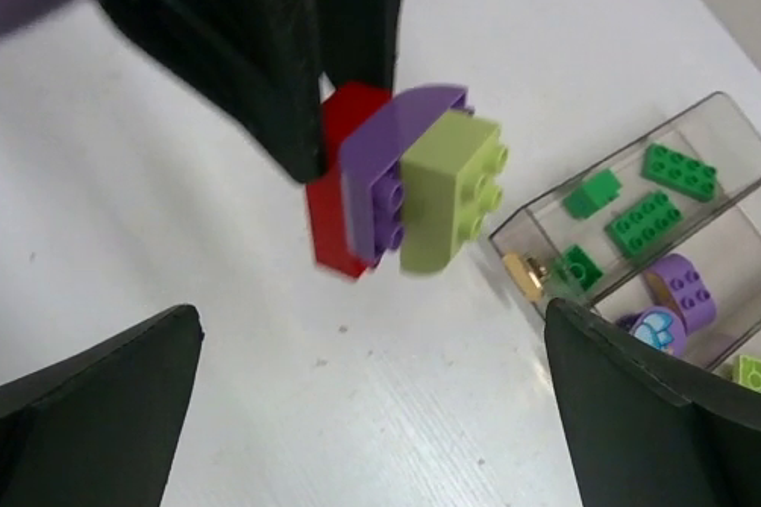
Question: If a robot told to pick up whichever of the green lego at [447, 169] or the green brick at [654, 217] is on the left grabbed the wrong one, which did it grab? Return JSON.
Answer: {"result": "the green brick"}

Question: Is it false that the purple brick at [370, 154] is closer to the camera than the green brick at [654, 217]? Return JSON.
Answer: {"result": "no"}

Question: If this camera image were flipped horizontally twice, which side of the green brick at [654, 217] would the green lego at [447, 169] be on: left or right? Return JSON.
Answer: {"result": "left"}

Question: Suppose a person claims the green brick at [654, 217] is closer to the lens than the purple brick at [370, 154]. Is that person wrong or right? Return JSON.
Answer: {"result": "wrong"}

